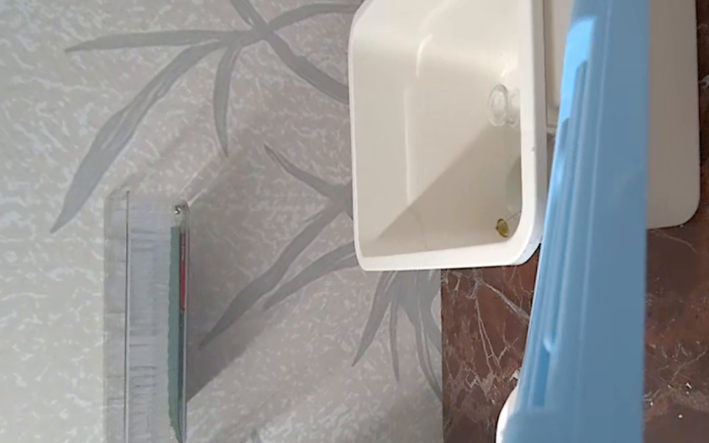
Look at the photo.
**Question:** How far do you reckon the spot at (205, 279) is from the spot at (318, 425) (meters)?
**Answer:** 0.240 m

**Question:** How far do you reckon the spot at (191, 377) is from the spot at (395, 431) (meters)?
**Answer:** 0.286 m

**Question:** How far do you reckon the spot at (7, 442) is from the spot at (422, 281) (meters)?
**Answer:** 0.513 m

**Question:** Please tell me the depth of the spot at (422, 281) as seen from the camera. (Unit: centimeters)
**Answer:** 87.4 cm

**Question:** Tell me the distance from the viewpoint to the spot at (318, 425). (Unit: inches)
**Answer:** 32.5 in

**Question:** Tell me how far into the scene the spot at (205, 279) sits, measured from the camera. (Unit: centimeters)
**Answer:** 79.8 cm

